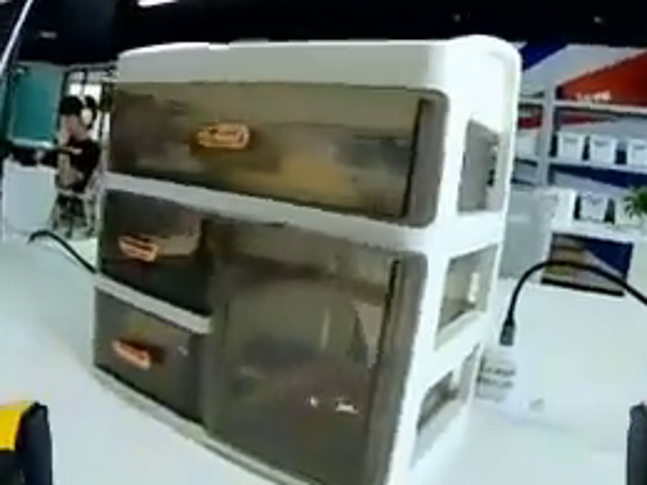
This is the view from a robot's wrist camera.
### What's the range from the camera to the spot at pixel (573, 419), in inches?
14.3 inches.

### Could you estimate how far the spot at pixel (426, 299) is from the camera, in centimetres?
It's about 22.5 centimetres away.

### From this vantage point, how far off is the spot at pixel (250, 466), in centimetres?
Roughly 27.1 centimetres from the viewpoint.

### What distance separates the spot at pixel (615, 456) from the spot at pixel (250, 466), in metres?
That's roughly 0.242 metres.

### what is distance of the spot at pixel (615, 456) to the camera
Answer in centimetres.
30.0 centimetres.

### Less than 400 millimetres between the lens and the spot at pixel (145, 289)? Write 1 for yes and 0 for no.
1

